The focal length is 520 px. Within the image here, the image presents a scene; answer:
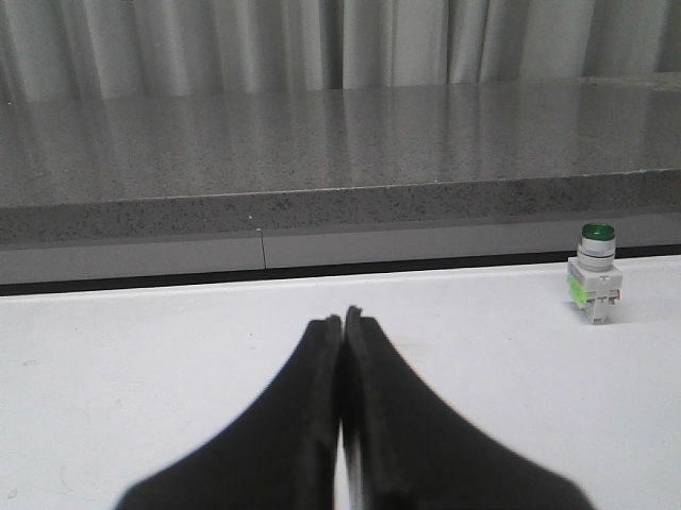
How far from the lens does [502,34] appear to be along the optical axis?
1060mm

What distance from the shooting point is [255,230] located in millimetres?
517

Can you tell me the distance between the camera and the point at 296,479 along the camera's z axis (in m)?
0.062

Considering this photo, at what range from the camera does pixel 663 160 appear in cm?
52.2

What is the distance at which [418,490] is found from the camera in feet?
0.195

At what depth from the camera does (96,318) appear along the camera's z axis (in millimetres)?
489

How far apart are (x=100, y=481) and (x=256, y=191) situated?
10.71 inches

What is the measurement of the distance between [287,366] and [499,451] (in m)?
0.043

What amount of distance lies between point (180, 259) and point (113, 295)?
7.3 centimetres

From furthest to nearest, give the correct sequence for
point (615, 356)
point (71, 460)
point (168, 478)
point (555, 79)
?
point (555, 79) > point (615, 356) > point (71, 460) > point (168, 478)

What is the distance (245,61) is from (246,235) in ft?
2.102

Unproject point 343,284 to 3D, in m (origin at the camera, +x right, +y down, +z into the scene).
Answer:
(0.002, 0.054, 0.528)

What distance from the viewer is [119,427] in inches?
14.17

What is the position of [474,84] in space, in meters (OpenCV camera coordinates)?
(0.265, -0.295, 1.049)

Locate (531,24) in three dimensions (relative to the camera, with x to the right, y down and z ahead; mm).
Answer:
(396, -431, 1096)

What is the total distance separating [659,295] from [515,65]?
780mm

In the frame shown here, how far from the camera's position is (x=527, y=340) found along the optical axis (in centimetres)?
42.8

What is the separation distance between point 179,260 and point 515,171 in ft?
1.155

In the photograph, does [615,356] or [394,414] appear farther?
[615,356]

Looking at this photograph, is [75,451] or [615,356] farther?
[615,356]

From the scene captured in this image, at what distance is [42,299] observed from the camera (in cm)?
52.7

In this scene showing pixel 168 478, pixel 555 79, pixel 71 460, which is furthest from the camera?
pixel 555 79

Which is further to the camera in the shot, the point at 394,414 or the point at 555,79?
the point at 555,79
